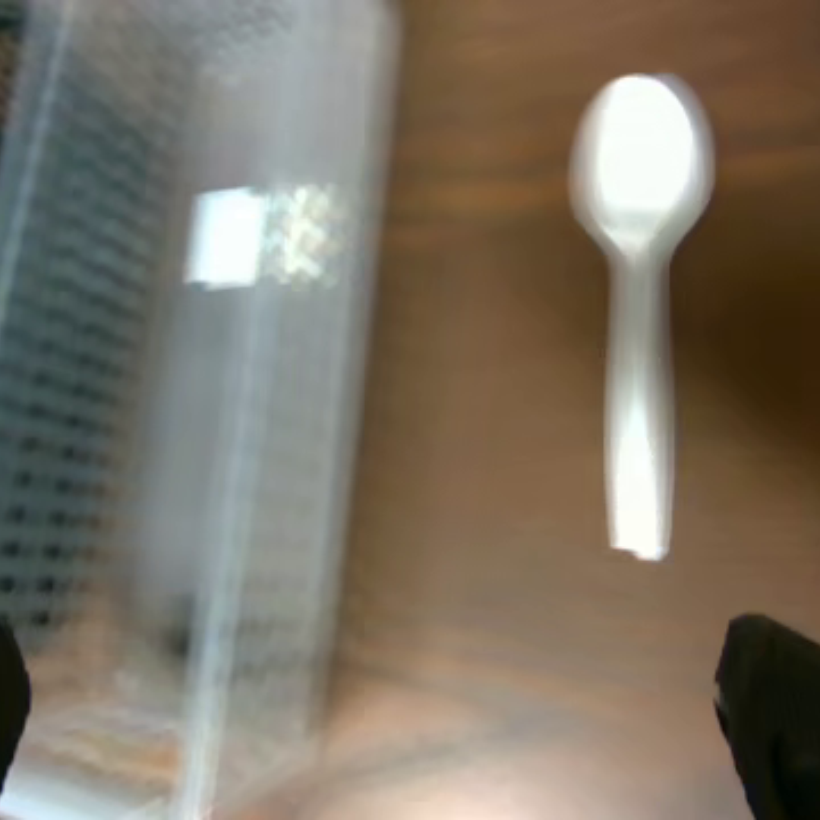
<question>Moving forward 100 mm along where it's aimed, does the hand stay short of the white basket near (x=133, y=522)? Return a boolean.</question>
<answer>True</answer>
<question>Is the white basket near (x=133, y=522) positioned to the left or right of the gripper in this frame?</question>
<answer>Easy: left.</answer>
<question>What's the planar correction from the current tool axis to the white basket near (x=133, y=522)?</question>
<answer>The gripper should go 101 mm left and 111 mm down.</answer>
